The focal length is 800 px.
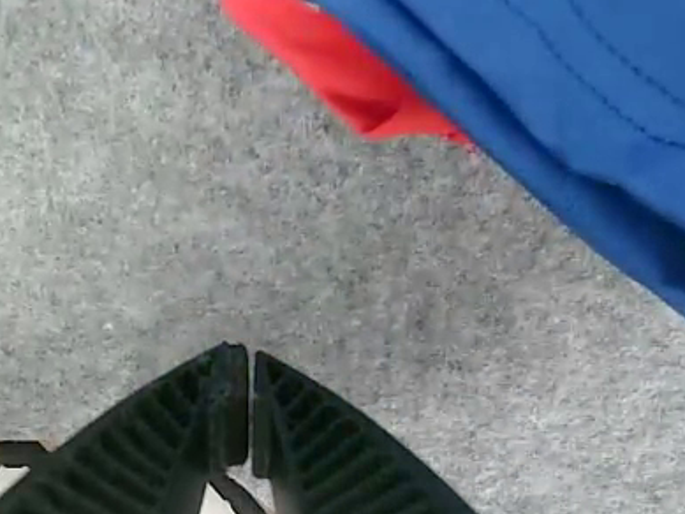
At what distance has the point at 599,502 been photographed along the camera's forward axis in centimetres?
26.3

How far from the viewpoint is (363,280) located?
22.1 cm

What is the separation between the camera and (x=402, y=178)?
0.205 m

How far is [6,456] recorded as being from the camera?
252 mm

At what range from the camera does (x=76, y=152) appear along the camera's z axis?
0.657ft

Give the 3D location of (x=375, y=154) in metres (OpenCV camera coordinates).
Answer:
(0.008, -0.026, 0.202)

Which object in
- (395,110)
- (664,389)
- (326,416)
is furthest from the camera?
(664,389)

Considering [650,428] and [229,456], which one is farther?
[650,428]

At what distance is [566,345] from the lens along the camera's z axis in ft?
0.762

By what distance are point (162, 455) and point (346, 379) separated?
0.445ft

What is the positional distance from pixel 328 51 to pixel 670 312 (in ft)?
0.421

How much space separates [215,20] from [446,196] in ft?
0.239

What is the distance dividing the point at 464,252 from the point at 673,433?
0.297 ft

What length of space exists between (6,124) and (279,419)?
0.410 feet

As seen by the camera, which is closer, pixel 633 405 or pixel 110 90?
pixel 110 90

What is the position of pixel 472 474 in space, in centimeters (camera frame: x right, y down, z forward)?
(4.0, 6.8, 25.7)

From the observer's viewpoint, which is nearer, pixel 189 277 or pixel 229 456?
pixel 229 456

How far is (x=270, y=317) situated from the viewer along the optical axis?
0.743ft

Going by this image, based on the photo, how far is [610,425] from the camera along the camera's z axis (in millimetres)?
247

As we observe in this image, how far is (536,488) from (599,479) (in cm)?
1.9

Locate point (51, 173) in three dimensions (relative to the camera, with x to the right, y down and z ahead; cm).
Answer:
(-7.6, -2.2, 20.3)

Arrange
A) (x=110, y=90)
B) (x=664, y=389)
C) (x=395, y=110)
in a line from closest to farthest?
(x=395, y=110)
(x=110, y=90)
(x=664, y=389)

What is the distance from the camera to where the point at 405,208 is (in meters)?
0.210
